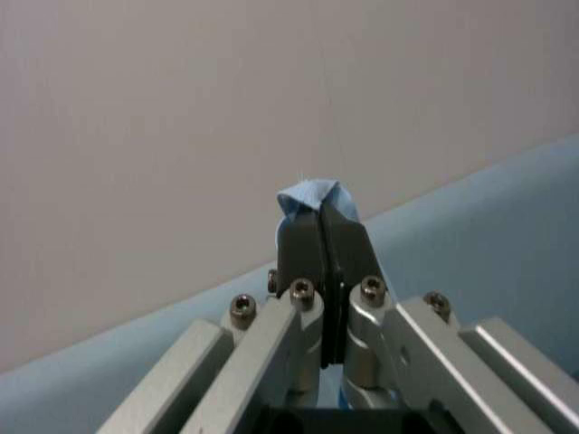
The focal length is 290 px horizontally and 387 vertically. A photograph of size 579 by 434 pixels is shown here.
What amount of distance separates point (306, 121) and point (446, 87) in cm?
32.4

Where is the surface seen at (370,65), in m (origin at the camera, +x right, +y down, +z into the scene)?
(0.183, -0.250, 0.634)

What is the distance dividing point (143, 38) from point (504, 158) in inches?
32.06

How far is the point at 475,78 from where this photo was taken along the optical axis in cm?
65.1

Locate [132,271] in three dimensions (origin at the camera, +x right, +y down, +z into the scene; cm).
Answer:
(-32.6, 8.5, 61.5)

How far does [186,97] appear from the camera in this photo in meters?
0.60

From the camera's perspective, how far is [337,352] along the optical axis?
0.11 metres

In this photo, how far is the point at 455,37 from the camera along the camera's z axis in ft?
2.10

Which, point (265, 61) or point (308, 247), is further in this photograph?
point (265, 61)

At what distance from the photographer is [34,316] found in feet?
1.99

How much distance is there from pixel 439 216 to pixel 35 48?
0.86 m

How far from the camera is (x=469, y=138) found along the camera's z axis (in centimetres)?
66.6

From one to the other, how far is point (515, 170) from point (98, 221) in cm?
89.9

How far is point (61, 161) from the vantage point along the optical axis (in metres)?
0.59

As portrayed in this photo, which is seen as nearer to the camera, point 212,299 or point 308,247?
point 308,247

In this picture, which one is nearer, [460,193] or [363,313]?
[363,313]

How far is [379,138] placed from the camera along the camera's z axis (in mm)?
655

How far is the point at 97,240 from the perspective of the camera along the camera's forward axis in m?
0.60

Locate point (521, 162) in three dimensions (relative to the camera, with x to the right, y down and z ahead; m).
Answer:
(0.521, -0.093, 0.641)

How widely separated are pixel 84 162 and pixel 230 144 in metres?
0.30

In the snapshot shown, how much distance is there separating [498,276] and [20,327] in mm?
1010
